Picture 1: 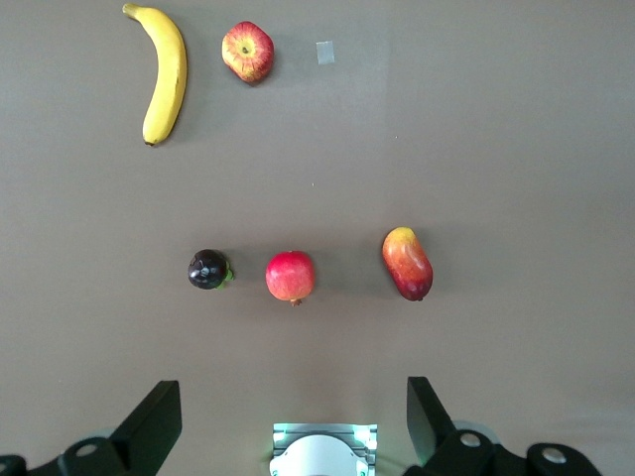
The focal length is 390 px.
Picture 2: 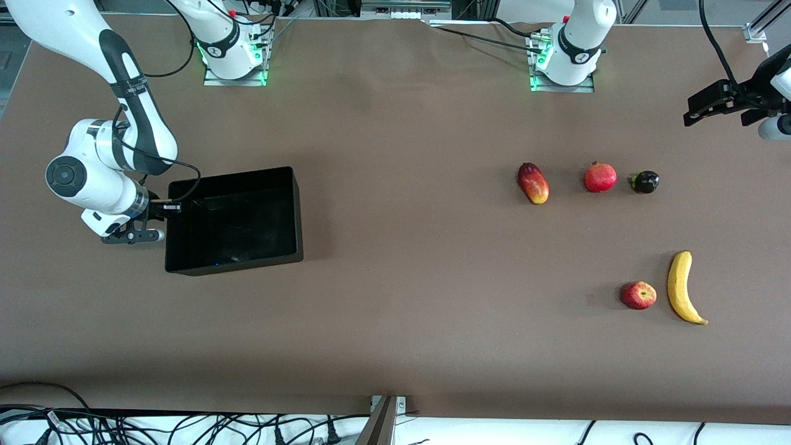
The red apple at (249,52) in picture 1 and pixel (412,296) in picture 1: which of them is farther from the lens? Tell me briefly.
Farther: pixel (412,296) in picture 1
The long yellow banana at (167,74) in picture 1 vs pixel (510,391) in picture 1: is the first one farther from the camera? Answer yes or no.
no
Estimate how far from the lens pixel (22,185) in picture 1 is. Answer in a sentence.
It's about 60.6 centimetres away.
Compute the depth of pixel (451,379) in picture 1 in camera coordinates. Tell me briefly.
Around 69.4 centimetres.
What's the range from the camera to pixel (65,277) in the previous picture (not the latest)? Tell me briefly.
Somewhere near 64.6 centimetres.
